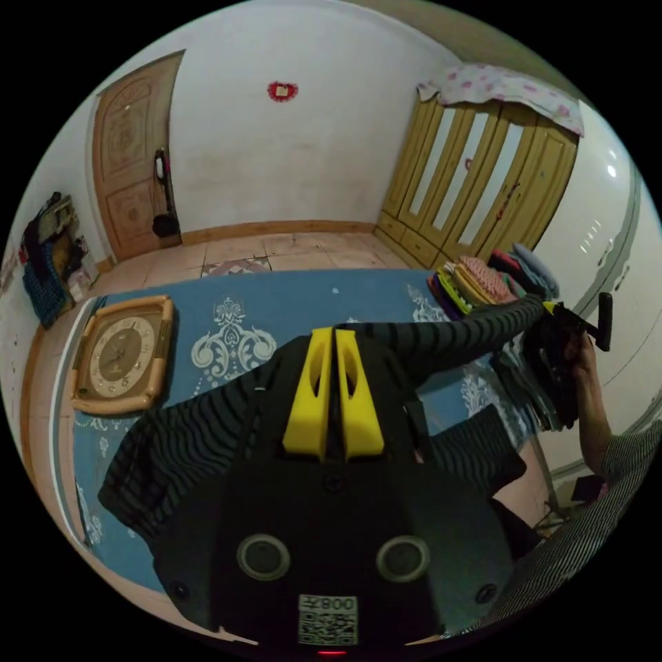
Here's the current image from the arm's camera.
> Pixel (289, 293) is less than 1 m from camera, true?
yes
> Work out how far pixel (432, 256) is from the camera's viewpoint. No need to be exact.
2.0 m
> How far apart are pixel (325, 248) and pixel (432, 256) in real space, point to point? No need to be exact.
1.3 m
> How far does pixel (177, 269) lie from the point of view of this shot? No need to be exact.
1.5 m
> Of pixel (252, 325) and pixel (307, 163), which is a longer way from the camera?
pixel (307, 163)
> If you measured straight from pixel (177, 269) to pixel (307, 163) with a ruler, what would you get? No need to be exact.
1.8 m
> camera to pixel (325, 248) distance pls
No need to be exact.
2.1 m
